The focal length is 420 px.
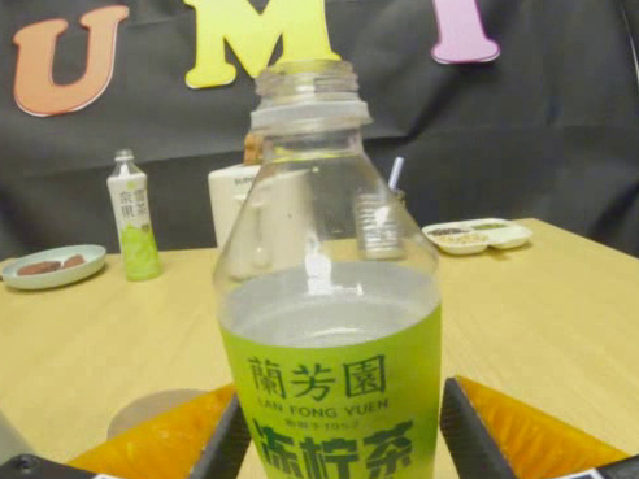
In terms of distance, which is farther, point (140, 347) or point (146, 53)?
point (146, 53)

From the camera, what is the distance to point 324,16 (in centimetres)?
73.8

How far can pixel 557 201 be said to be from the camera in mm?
771

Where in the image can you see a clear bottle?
[329,327]

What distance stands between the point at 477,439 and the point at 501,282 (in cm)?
37.4

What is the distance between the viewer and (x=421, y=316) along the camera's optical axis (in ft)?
0.347

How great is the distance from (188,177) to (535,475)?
83.6 centimetres

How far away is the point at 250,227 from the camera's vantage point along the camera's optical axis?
0.113 m

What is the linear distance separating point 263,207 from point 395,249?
3.8 centimetres

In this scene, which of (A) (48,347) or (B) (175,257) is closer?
(A) (48,347)

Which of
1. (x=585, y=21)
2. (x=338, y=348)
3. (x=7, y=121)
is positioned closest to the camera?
(x=338, y=348)

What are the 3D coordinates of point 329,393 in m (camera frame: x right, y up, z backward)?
(0.002, -0.045, -0.100)

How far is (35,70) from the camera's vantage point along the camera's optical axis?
30.16 inches

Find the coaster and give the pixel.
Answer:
(151, 408)

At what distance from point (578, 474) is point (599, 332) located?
0.282 metres

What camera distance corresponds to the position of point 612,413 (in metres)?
0.184

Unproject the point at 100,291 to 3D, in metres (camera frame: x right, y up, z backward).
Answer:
(-0.307, -0.086, -0.525)

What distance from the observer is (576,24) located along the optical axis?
2.166 ft

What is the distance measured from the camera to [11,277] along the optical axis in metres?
0.538
